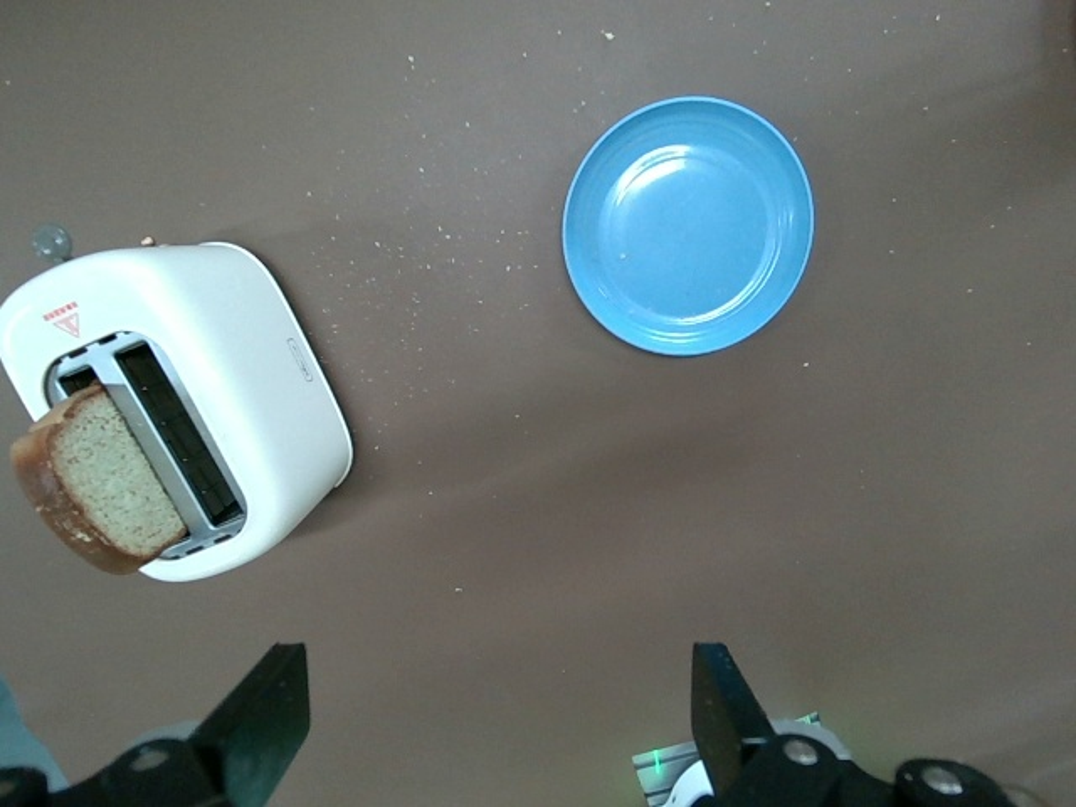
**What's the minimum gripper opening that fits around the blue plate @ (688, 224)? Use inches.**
7.8in

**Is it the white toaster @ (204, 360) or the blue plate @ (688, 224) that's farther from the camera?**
The blue plate

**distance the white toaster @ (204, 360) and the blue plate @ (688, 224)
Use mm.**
372mm

